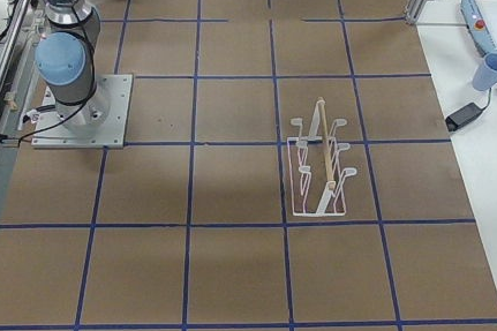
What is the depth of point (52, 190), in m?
1.112
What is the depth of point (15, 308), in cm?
96.3
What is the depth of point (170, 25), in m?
1.405
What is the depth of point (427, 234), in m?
1.042
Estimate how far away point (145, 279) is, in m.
1.000
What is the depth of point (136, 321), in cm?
95.2
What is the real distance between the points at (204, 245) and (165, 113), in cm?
41.6
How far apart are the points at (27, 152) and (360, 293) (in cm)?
94.4
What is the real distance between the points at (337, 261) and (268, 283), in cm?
17.5
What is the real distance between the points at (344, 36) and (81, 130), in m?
0.875
